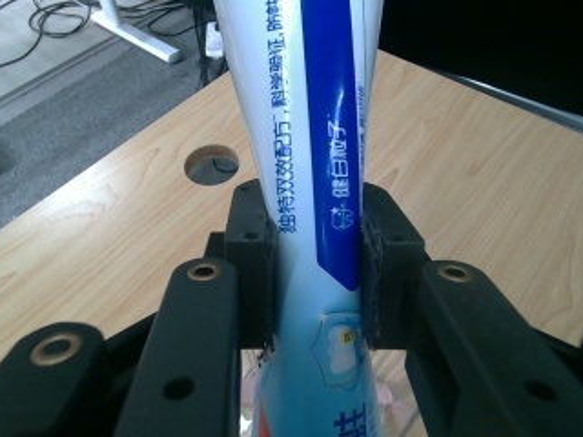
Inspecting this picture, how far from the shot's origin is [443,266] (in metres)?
0.077

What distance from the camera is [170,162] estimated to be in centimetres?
35.4

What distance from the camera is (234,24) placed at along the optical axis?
0.079 meters

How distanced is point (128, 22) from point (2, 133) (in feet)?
2.268

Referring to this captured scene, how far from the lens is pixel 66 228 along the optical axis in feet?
1.022

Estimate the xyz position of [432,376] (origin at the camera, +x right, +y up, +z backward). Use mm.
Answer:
(26, -29, -72)

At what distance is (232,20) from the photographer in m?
0.079

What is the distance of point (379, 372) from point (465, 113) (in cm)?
27.5

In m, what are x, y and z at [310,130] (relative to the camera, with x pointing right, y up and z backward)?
(0.004, 0.017, -0.077)

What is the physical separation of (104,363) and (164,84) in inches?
57.27

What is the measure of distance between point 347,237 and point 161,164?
30.2 cm

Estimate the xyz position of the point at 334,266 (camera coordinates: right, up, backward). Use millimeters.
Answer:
(9, -10, -84)

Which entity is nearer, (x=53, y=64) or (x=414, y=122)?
(x=414, y=122)

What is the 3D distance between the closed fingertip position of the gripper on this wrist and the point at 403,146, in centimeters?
28.3

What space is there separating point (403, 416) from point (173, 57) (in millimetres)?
1470

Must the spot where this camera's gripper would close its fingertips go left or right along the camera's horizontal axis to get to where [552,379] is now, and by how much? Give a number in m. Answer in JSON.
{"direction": "right", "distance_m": 0.027}

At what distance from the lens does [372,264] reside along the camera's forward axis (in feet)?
0.267

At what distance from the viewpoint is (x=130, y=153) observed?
0.359 metres

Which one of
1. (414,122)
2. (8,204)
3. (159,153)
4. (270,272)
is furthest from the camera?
(8,204)

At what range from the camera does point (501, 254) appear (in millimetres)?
304

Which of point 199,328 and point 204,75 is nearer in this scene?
point 199,328

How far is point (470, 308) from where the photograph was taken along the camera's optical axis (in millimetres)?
66

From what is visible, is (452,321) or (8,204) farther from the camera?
(8,204)

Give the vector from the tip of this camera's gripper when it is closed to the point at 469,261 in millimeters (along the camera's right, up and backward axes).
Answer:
(127, -30, -189)

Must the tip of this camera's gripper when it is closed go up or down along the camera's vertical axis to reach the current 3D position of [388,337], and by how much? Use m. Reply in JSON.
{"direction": "down", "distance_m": 0.023}

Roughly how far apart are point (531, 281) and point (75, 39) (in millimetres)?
1750

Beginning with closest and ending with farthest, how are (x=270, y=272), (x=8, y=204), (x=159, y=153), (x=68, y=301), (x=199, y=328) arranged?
(x=199, y=328) < (x=270, y=272) < (x=68, y=301) < (x=159, y=153) < (x=8, y=204)
